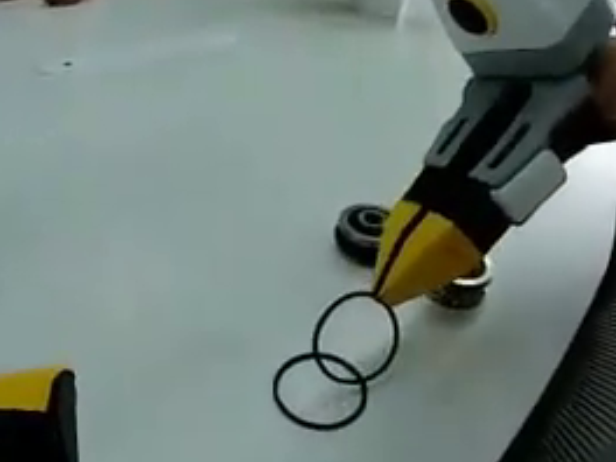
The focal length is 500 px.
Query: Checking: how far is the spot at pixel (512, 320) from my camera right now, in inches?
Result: 10.5
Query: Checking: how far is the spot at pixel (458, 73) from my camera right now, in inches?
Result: 25.9
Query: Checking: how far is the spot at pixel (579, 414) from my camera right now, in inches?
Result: 8.5
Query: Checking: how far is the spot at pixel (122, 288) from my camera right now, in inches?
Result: 10.3
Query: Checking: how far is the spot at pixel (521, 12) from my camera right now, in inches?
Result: 6.9
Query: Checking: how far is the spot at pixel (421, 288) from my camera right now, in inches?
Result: 8.3
